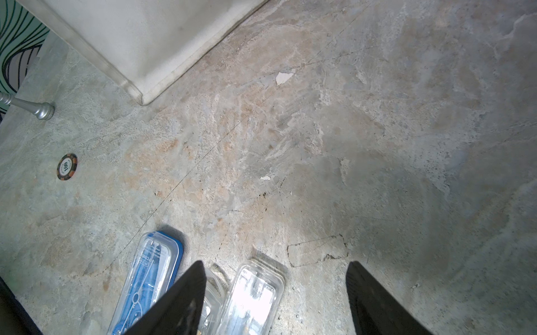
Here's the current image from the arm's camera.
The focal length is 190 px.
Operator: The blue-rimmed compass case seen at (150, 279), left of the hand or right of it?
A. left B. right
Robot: A. left
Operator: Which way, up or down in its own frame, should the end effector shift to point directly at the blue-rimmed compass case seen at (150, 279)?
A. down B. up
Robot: A. down
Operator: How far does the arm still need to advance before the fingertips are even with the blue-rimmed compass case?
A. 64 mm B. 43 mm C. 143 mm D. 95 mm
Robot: A. 64 mm
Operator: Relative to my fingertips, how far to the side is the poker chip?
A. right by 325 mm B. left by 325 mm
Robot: B. left by 325 mm
